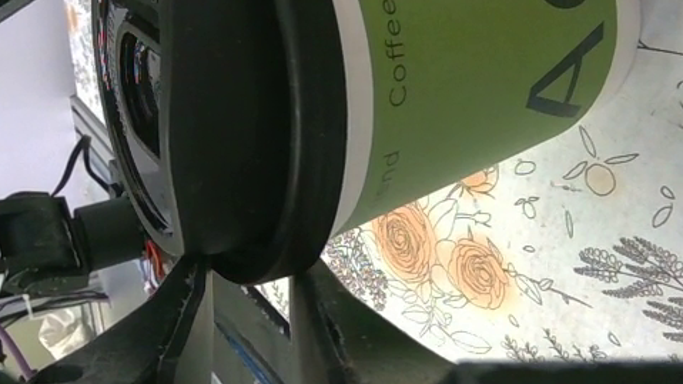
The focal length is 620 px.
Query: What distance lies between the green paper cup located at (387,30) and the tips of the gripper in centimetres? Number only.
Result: 6.5
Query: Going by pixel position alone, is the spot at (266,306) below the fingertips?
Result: yes
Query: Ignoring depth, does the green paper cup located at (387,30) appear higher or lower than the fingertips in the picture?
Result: higher
